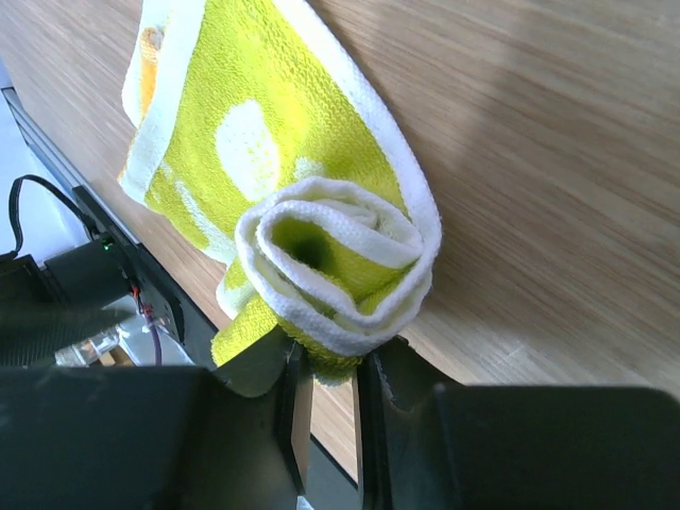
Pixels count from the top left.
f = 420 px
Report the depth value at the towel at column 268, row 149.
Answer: Roughly 14.1 cm
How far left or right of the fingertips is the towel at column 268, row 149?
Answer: 2.2 cm left
